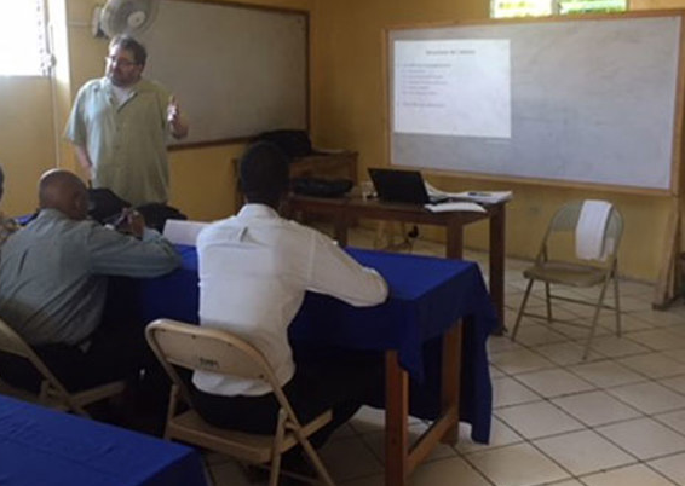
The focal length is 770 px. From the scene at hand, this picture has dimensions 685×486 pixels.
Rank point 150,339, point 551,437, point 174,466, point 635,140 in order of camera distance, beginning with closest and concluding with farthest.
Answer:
point 174,466 < point 150,339 < point 551,437 < point 635,140

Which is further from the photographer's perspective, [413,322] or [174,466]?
[413,322]

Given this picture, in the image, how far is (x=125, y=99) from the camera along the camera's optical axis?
3.59 meters

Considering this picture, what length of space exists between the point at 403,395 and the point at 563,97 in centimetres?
299

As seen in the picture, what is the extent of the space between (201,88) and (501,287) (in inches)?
118

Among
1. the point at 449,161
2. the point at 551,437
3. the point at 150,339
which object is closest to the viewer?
the point at 150,339

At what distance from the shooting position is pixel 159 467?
1.33 meters

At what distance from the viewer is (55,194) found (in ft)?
7.98

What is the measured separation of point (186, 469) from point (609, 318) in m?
3.60

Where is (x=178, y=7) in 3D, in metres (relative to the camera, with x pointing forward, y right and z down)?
(5.63, -1.21, -1.73)

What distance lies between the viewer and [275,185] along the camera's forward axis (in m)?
2.17

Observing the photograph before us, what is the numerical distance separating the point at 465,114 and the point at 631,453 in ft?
9.38

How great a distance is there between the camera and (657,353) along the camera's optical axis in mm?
3916

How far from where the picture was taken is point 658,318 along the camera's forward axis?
447 cm

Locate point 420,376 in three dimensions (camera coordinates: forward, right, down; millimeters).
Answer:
(2335, 237, 406)

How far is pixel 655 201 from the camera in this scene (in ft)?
16.5

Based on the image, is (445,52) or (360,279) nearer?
(360,279)

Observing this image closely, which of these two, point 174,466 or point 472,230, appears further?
point 472,230

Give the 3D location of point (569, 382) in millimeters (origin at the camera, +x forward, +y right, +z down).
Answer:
(3558, 1047, 645)

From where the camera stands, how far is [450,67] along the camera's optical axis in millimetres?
5206

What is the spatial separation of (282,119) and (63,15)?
2.35 m

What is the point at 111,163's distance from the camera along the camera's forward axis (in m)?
3.61

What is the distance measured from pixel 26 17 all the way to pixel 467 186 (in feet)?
11.0
